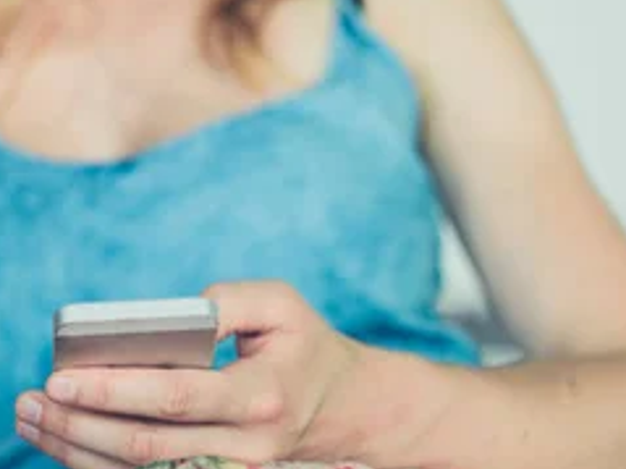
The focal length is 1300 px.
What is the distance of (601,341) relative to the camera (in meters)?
0.88

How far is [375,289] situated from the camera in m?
0.88

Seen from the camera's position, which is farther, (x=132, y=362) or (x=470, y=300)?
(x=470, y=300)

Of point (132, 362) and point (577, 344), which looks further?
point (577, 344)

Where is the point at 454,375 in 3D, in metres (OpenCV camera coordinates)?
(0.08, 0.08, 0.73)

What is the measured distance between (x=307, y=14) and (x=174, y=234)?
23cm

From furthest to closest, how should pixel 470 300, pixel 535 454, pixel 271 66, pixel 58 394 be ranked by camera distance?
pixel 470 300, pixel 271 66, pixel 535 454, pixel 58 394

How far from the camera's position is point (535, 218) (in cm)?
92

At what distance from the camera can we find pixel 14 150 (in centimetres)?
89

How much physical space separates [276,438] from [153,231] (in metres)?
0.26

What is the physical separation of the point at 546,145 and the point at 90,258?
1.10ft

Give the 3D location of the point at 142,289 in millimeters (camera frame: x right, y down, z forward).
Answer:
(-112, 36, 843)

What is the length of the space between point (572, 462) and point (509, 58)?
0.32 meters

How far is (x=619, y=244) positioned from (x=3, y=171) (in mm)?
429

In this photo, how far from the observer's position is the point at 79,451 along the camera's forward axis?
0.63 metres

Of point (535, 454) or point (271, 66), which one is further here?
point (271, 66)

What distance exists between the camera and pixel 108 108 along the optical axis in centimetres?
92

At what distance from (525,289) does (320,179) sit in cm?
16

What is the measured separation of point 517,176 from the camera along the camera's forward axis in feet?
3.06

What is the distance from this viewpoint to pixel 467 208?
37.9 inches

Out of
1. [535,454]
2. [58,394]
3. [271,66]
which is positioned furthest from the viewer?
[271,66]

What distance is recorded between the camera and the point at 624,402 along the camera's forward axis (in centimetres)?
81

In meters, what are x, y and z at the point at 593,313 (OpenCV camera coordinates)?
(0.19, 0.05, 0.89)
